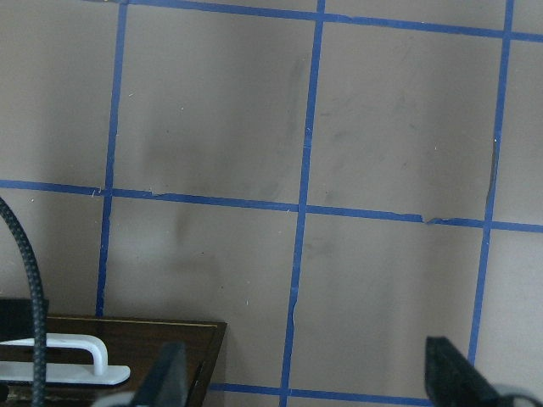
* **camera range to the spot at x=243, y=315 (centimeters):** 50.1
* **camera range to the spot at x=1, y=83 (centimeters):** 48.0
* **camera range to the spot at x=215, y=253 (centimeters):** 49.6
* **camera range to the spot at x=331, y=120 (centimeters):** 48.9
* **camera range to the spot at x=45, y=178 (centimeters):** 48.7
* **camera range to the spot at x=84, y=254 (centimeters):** 49.4
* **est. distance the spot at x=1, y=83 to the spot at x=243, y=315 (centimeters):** 41.4
